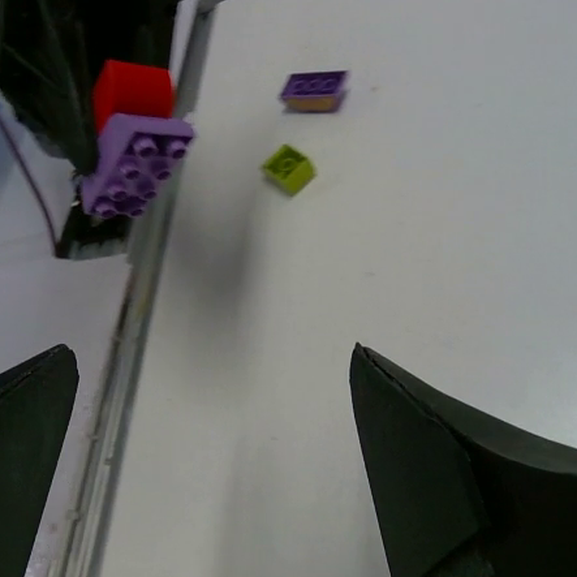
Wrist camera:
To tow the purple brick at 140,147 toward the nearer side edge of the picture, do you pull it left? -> yes
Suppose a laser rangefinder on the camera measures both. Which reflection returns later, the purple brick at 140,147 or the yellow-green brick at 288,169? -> the yellow-green brick
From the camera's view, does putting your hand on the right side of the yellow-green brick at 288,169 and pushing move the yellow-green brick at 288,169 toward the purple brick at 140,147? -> yes
